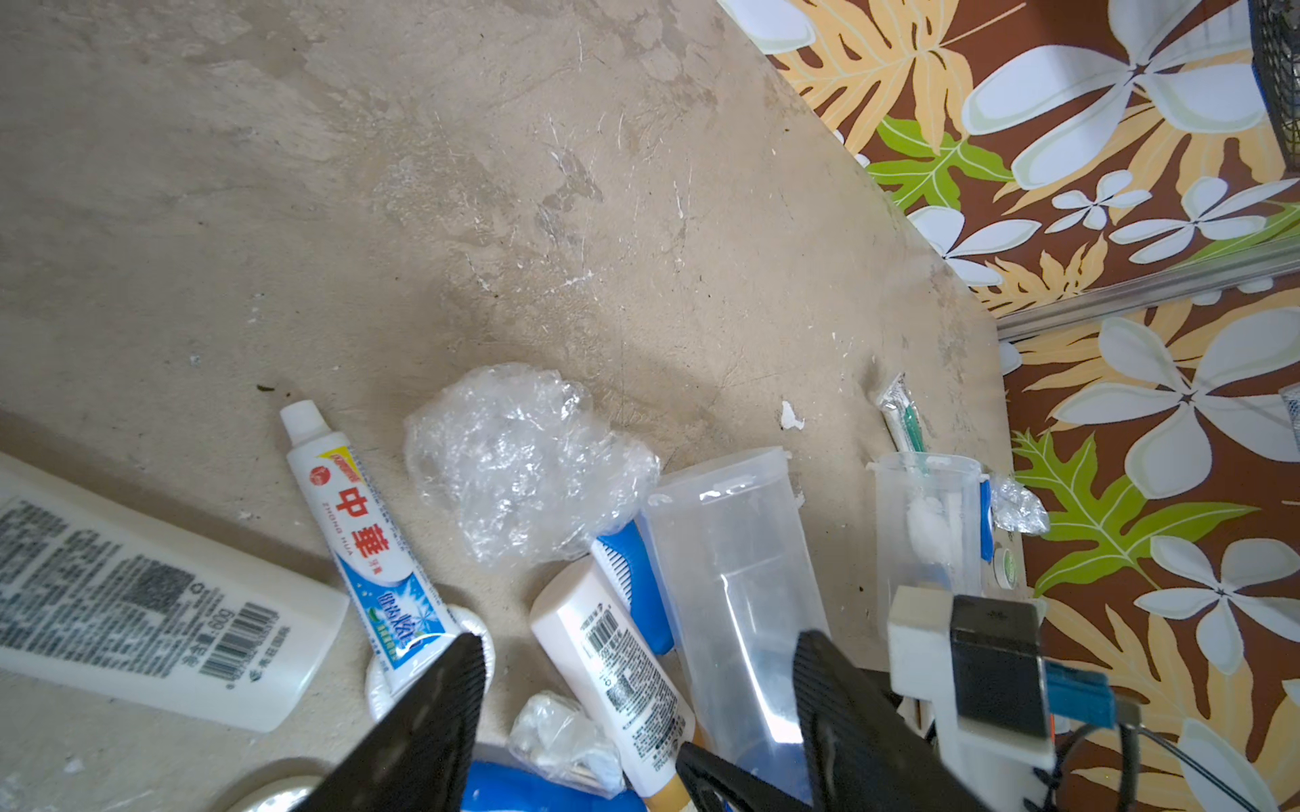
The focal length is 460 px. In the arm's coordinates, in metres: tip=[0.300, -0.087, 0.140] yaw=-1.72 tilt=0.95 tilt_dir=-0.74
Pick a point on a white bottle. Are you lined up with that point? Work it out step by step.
White bottle: pixel (579, 621)
Spot straight below the gripper: (459, 597)
Gap right in the image ≈ 0.044 m
Gap up in the image ≈ -0.010 m
Image right, in the arm's axes = (cos(yaw), sin(yaw)) = (cos(-1.72), sin(-1.72)) = (-0.149, -0.989)
Image up, in the arm's axes = (-sin(yaw), cos(yaw)) = (0.989, -0.149)
Move = gap right × image right + gap up × image up = 0.044 × (-0.149, -0.989) + (-0.010) × (0.989, -0.149) = (-0.016, -0.042) m
Target = tip + move = (0.300, -0.087) + (-0.016, -0.042) = (0.284, -0.129) m
Length of the move = √((-0.016)² + (-0.042)²) = 0.045 m
Lined up (within 0.02 m)? 0.045 ≥ 0.02, so no
